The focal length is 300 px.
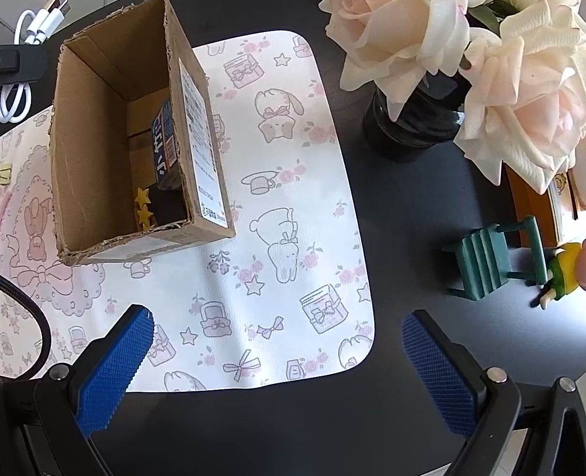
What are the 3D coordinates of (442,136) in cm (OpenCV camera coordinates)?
(12.6, -8.3, 21.8)

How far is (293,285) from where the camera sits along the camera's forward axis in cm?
29.5

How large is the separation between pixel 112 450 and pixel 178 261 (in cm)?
30.4

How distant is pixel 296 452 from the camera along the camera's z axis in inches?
11.32

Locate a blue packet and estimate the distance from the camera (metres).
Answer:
[165,138], 0.245 metres

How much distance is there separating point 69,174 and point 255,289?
0.659ft

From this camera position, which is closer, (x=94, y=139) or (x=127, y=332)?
(x=127, y=332)

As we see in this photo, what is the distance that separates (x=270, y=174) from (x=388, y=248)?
14.2 cm

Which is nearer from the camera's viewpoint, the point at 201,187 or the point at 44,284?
the point at 201,187

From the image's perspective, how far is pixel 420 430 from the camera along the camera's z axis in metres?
0.287

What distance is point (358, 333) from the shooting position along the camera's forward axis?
0.294 meters

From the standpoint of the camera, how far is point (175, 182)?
25.6 cm

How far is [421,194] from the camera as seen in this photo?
0.301 meters

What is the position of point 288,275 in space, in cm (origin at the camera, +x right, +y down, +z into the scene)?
(-0.4, 3.7, 29.5)

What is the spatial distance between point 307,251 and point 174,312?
154 mm

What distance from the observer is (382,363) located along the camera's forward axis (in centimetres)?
29.3

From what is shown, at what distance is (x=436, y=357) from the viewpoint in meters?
0.091

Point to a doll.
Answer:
(580, 274)

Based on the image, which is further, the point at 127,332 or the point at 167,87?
the point at 167,87

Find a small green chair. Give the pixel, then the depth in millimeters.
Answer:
(493, 257), 251 millimeters
